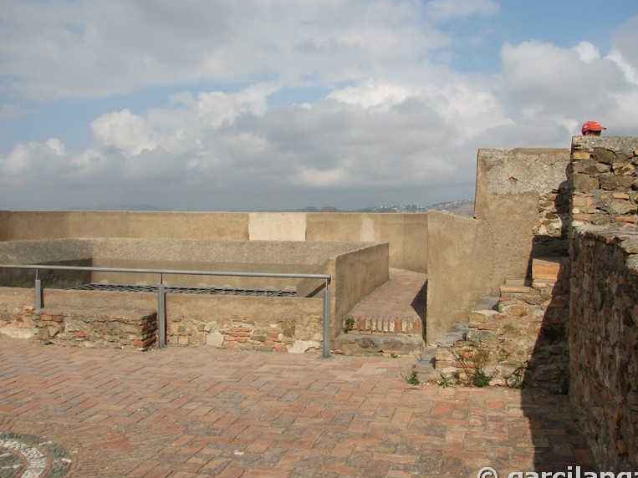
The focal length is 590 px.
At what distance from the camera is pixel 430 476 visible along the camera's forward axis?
3744 mm

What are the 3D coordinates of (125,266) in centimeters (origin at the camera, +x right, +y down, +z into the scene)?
(-349, 49, 1063)

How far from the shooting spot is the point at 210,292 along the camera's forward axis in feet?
30.5

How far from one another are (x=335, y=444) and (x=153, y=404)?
72.3 inches

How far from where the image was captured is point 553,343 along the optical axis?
219 inches

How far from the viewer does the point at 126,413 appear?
4962mm

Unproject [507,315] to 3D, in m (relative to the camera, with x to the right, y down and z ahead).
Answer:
(1.82, 0.74, 5.64)

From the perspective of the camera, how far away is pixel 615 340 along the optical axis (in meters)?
3.26

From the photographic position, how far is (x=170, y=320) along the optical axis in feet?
24.5

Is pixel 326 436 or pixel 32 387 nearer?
pixel 326 436

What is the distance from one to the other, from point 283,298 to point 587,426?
3815 mm

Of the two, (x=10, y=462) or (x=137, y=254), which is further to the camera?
(x=137, y=254)

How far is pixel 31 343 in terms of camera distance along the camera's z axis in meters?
7.54

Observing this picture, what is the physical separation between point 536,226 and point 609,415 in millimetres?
3598

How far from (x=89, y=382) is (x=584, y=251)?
15.5 feet

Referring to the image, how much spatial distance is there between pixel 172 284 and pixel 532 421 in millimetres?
6951

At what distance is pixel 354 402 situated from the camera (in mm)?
5260

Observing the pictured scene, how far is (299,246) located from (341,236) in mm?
2323

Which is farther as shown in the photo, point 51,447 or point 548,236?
point 548,236

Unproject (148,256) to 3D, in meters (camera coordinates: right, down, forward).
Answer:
(-3.04, 0.32, 10.48)

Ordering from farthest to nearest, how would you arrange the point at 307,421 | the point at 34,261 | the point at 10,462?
the point at 34,261 > the point at 307,421 > the point at 10,462

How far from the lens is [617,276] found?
3.27 meters

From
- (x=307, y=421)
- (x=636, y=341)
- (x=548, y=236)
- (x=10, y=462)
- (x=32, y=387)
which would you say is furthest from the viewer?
(x=548, y=236)
